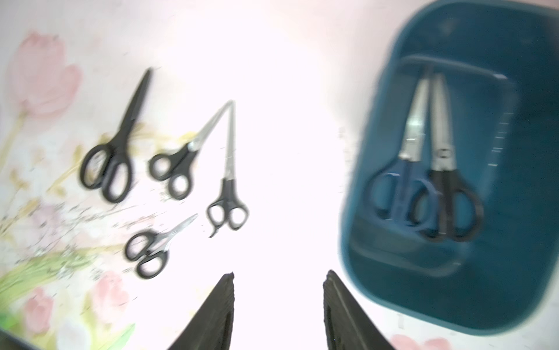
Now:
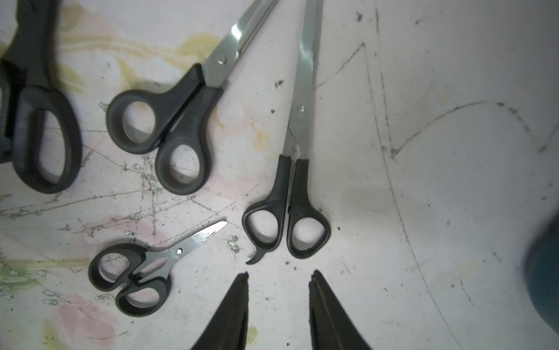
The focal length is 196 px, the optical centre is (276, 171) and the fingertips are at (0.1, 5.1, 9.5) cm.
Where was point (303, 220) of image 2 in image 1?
[234, 209]
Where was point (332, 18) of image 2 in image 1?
[240, 124]
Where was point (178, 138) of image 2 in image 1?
[177, 174]
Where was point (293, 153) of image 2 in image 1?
[227, 177]
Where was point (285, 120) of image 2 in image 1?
[224, 163]
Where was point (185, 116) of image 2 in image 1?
[181, 164]
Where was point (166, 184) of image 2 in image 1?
[171, 195]
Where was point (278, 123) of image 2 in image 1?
[221, 164]
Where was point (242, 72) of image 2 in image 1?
[206, 145]
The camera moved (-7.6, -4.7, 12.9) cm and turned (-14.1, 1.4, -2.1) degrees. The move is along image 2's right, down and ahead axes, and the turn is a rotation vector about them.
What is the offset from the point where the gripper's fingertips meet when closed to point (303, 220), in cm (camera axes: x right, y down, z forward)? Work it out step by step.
In image 1: (234, 209)
Lens distortion: small
Corrected for the turn = (234, 209) rotated by (14.1, -1.4, 2.1) degrees = (229, 159)
Parallax in x = 229 − 303 = -74 px
Pixels from centre = 229 − 276 = -47 px
Depth = (focal length × move right − pixels from centre × move ahead) ÷ parallax = (196 × (-7.6) − (-47) × 12.9) ÷ (-74) = (-1489.6 − (-606.3)) ÷ (-74) = -883.3 ÷ (-74) = 11.9 cm
Right of the camera ≈ 1.6 cm
Down from the camera ≈ 2.7 cm
Offset = (right, down, depth) − fingertips = (1.6, 2.7, 11.9) − (0.1, 5.1, 9.5) = (1.5, -2.4, 2.4) cm
Would closing now pinch that exact spot? no
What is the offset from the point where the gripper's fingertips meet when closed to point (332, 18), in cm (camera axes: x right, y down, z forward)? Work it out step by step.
In image 1: (240, 124)
Lens distortion: small
Corrected for the turn = (240, 124) rotated by (14.1, -1.4, 2.1) degrees = (234, 67)
Parallax in x = 234 − 332 = -98 px
Pixels from centre = 234 − 276 = -42 px
Depth = (focal length × move right − pixels from centre × move ahead) ÷ parallax = (196 × (-7.6) − (-42) × 12.9) ÷ (-98) = (-1489.6 − (-541.8)) ÷ (-98) = -947.8 ÷ (-98) = 9.7 cm
Right of the camera ≈ 2.8 cm
Down from the camera ≈ -7.0 cm
Offset = (right, down, depth) − fingertips = (2.8, -7.0, 9.7) − (0.1, 5.1, 9.5) = (2.7, -12.1, 0.2) cm
Would closing now pinch that exact spot? no
